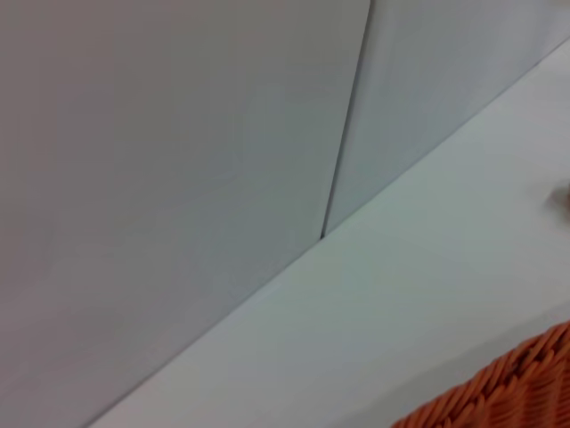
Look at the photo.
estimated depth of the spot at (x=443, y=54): 38 cm
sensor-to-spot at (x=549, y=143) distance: 52 cm
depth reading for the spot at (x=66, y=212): 19 cm
